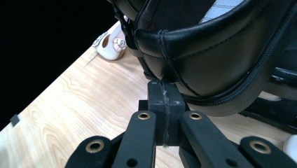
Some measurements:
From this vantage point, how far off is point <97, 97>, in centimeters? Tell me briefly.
The camera is separated from point <97, 97> by 35.5 cm.
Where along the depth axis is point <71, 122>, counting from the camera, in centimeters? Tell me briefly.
From the lens, point <71, 122> is about 33.7 cm away.
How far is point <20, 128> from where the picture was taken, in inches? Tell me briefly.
In this image, the depth of point <20, 128> is roughly 15.5 in.
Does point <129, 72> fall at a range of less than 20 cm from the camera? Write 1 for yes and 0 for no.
0
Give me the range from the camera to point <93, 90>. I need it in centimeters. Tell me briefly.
In camera coordinates, point <93, 90> has a depth of 37.6 cm.
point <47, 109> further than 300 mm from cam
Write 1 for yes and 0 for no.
1
